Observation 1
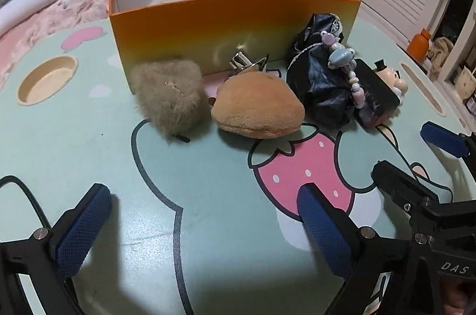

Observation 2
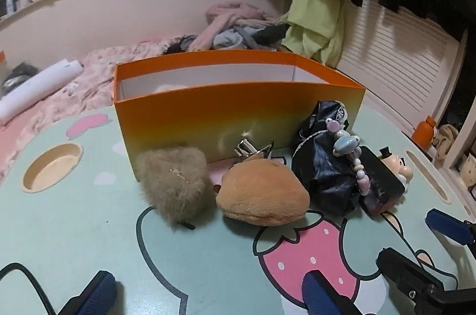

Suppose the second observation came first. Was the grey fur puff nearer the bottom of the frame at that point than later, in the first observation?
yes

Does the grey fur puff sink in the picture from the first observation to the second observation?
yes

